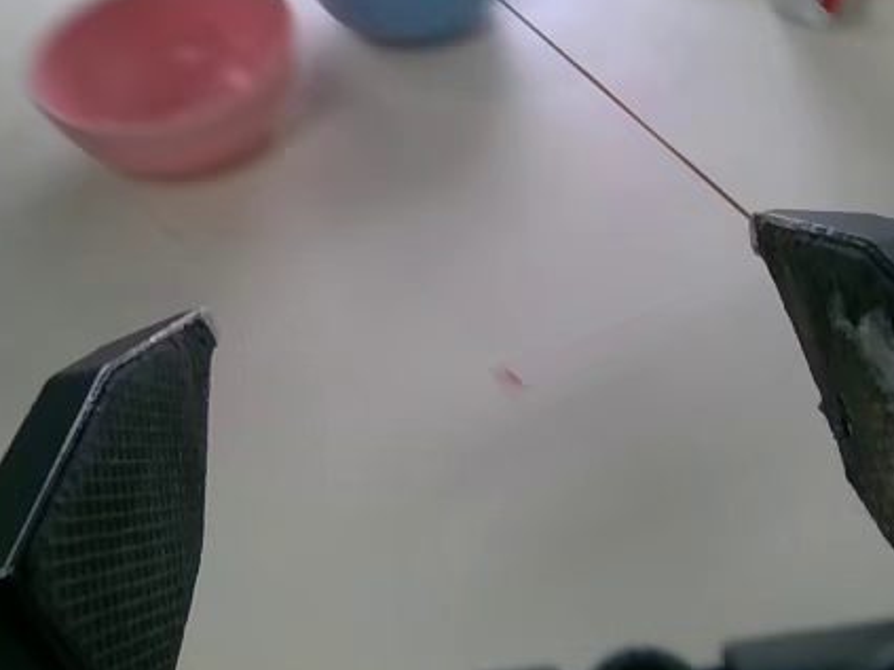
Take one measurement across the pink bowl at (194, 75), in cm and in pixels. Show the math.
Real size ~ 13.1 cm
Opposite edges: (32, 75), (290, 75)
Apparent size = 290 - 32 = 258 px
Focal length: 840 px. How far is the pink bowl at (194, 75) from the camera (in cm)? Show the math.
Distance = focal length * real size / apparent size = 840 * 13.1 / 258 = 42.7 cm
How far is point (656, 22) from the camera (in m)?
0.470
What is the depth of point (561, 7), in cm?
48.3
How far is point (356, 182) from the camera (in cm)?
38.7
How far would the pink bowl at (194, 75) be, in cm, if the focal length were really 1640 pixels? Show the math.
Distance = focal length * real size / apparent size = 1640 * 13.1 / 258 = 83.3 cm
